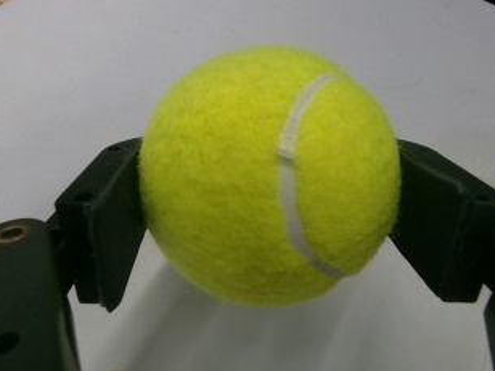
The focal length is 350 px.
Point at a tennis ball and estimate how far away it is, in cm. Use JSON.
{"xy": [270, 163], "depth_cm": 7.3}
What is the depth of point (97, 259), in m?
0.076
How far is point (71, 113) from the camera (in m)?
0.170
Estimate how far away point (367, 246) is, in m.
0.083
